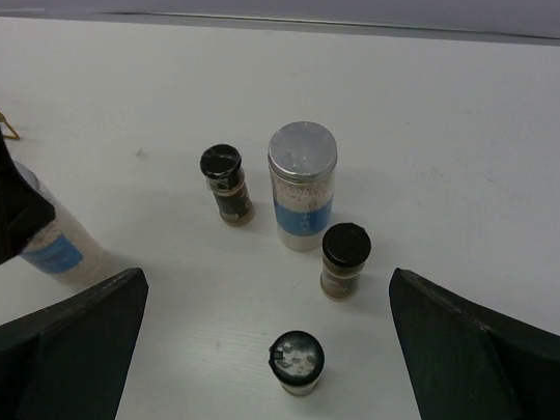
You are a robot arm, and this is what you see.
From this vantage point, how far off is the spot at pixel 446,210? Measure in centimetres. Roughly 46.9cm.
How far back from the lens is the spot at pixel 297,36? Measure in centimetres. Around 62.8cm.
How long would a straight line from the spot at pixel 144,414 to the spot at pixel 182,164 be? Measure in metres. Best guess: 0.291m.
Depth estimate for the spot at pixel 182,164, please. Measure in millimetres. Roughly 522mm.
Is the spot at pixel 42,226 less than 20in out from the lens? Yes.
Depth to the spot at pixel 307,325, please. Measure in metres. The camera is 0.413m from the spot at pixel 307,325.
